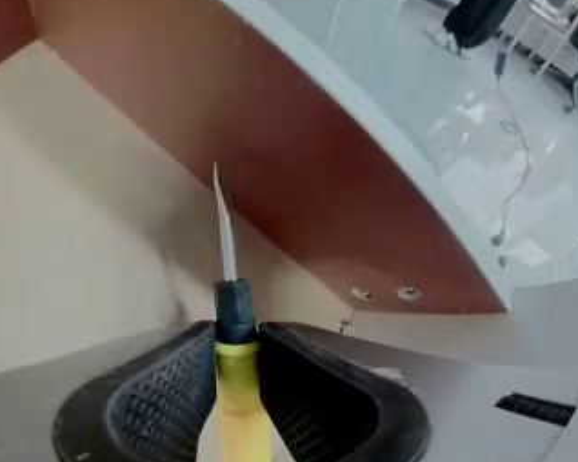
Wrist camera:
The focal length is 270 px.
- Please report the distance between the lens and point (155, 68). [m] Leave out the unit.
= 0.084
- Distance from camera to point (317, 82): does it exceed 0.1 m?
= No.
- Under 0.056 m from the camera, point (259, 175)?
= No.
